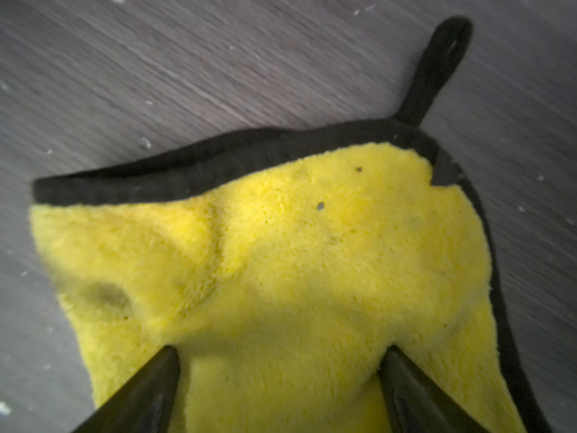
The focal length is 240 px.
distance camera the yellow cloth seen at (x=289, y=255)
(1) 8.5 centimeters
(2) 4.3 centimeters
1
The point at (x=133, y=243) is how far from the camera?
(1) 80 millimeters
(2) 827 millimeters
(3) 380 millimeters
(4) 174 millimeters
1
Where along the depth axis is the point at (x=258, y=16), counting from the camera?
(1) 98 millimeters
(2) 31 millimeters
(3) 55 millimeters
1
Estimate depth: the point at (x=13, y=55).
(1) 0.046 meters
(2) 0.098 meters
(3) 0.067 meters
2
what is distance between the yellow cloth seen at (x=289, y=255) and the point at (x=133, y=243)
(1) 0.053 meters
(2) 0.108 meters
1
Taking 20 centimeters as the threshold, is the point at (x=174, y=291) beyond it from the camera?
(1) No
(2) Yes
1
